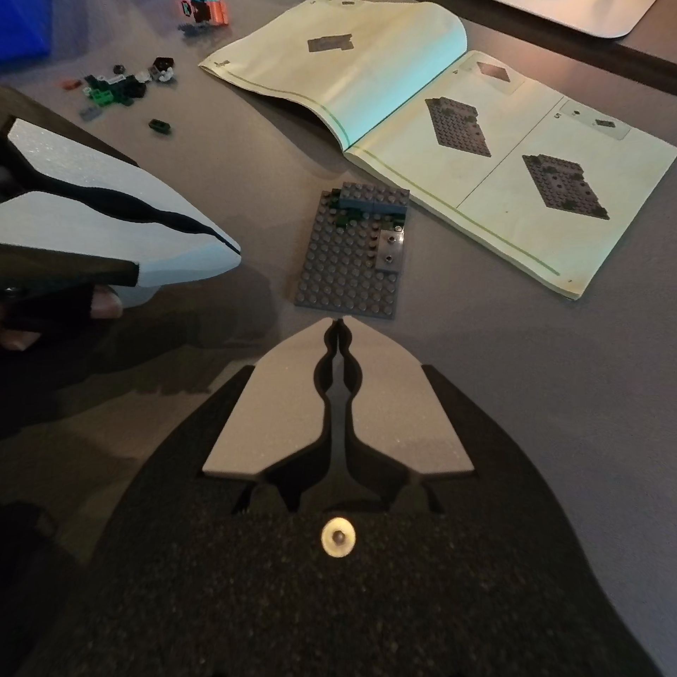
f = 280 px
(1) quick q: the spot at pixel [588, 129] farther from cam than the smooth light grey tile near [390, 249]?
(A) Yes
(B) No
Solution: (A)
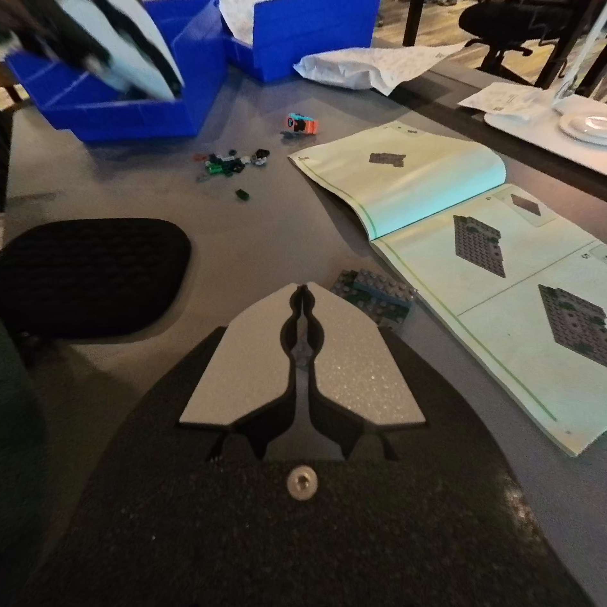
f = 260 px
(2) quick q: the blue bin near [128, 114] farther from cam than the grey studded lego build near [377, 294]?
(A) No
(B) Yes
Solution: (B)
